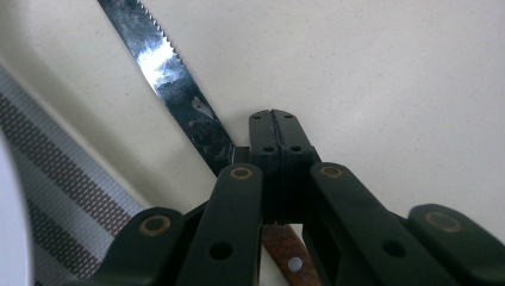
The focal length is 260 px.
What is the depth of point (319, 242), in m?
0.072
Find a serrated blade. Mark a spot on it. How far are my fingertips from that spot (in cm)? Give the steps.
Where the fingertips would meet: pixel (275, 147), depth: about 11.2 cm
Serrated blade: pixel (161, 66), depth: about 10.4 cm
Ahead = object depth - fingertip depth = 10.4 - 11.2 = -0.8 cm
Right of the fingertips: about -4.7 cm
Down from the fingertips: about -3.3 cm
Distance = sqrt(ahead^2 + right^2 + down^2) = sqrt((-0.8)^2 + (-4.7)^2 + (-3.3)^2) = 5.8 cm
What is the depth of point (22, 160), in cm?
10.1
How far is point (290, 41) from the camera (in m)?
0.109
